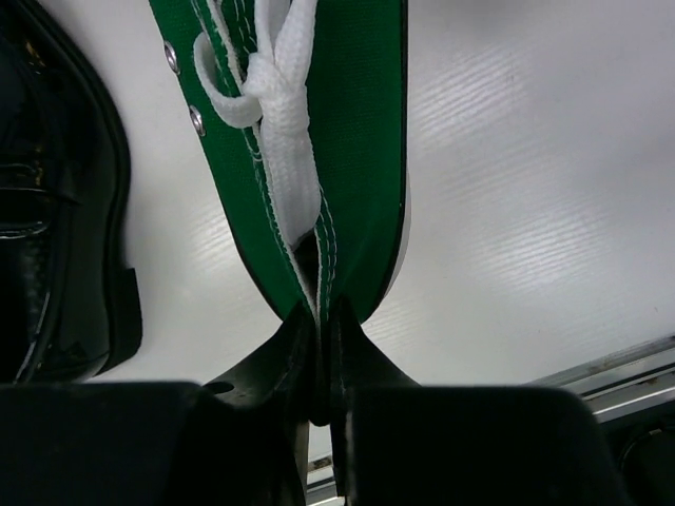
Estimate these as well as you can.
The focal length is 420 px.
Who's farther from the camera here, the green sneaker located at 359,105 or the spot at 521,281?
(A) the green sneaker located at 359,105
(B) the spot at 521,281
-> B
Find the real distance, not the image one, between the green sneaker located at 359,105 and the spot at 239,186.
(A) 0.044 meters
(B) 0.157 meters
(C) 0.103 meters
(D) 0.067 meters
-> A
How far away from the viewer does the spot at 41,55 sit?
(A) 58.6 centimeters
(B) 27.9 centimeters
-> B
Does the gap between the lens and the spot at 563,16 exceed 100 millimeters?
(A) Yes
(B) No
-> A
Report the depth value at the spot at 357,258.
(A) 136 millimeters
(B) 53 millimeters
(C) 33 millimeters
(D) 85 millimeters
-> A
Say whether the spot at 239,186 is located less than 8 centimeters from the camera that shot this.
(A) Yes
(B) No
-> B
